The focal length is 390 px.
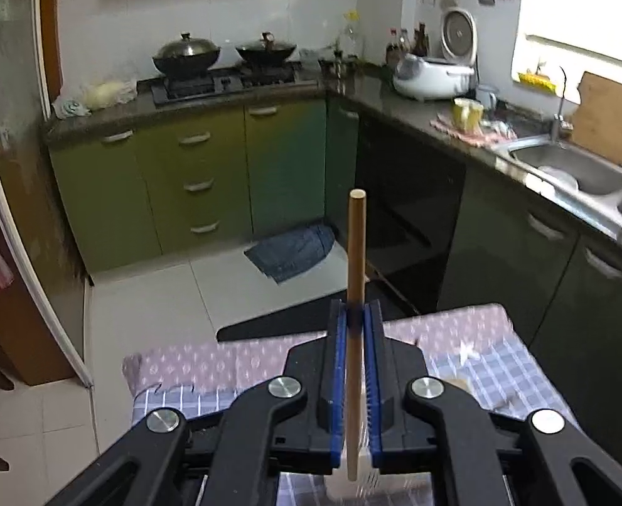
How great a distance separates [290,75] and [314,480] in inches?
68.65

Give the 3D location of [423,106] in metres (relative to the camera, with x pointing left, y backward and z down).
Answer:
(-0.435, -1.390, -0.572)

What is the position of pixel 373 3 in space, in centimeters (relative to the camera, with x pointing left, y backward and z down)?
(-32.6, -183.3, -140.4)

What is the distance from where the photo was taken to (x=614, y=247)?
2.119 feet

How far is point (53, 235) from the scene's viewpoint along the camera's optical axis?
1.30 metres

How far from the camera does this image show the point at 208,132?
1.55 meters

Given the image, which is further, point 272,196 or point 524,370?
point 272,196

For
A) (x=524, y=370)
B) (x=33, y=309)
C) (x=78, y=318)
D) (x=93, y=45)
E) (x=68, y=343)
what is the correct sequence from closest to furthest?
1. (x=524, y=370)
2. (x=33, y=309)
3. (x=68, y=343)
4. (x=78, y=318)
5. (x=93, y=45)

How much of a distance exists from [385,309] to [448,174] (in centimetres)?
72.7

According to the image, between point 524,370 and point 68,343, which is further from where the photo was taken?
point 68,343

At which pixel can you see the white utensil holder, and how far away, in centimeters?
(356, 488), 35.2 centimeters

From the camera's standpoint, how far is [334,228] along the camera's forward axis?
2036 millimetres

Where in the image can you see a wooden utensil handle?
(356,247)

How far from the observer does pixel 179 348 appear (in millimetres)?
569

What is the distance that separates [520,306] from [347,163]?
3.304ft

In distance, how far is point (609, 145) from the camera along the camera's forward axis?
38.35 inches

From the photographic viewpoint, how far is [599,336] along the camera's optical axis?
73.3 cm

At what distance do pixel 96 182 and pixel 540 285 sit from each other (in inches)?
65.39

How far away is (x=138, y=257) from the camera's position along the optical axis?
5.744 ft
